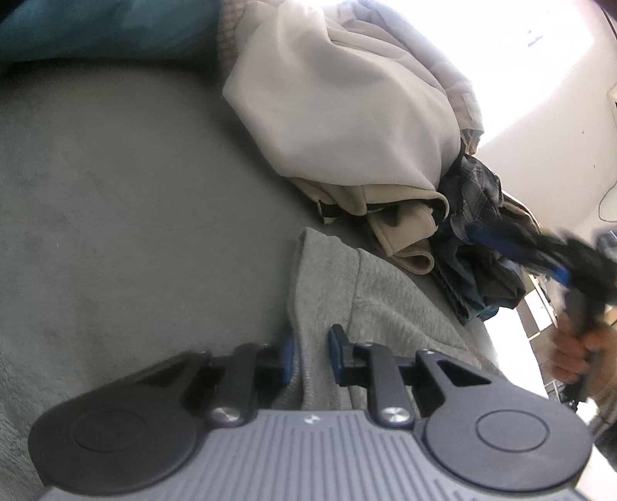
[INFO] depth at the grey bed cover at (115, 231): 114 mm
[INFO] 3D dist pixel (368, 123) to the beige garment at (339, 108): 27 mm
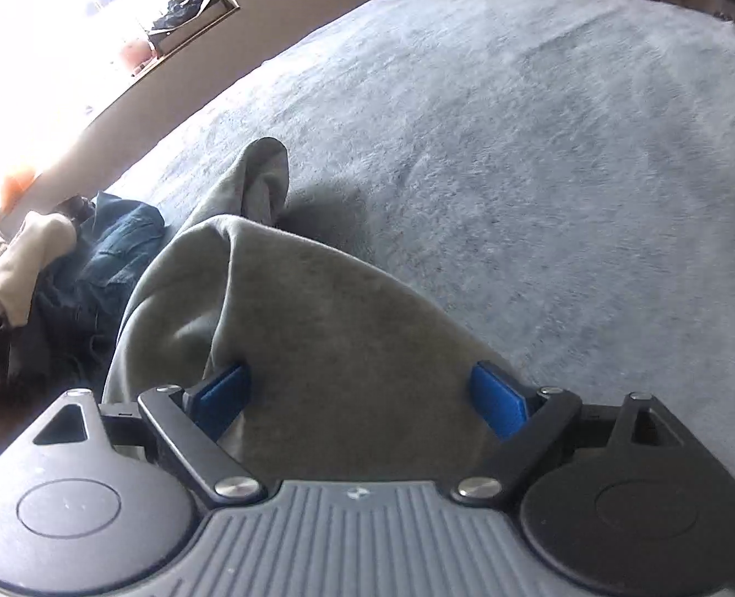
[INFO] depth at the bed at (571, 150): 277 mm
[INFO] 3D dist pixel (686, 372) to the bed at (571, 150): 192 mm
